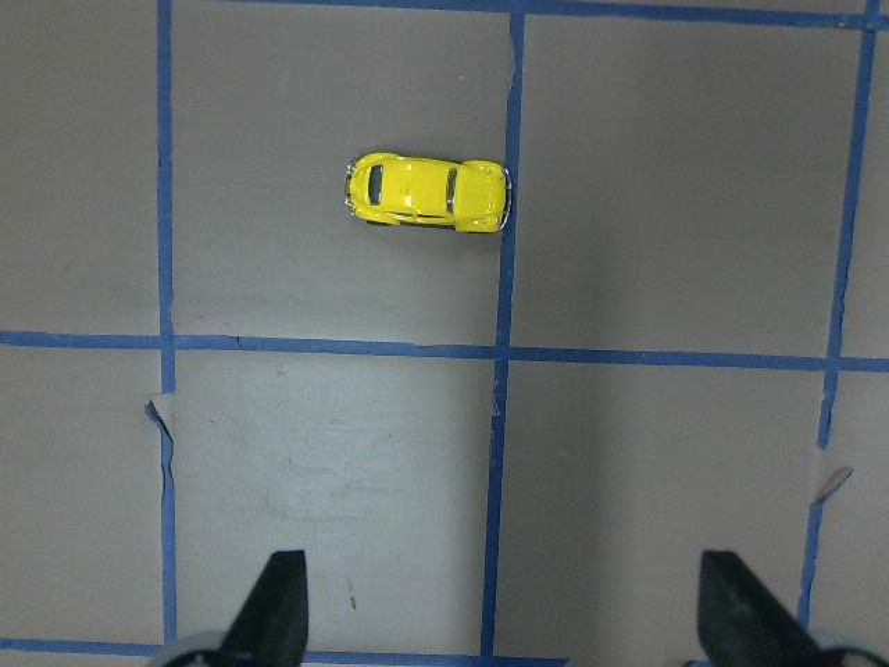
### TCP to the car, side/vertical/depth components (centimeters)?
Left 5 cm, up 13 cm and forward 27 cm

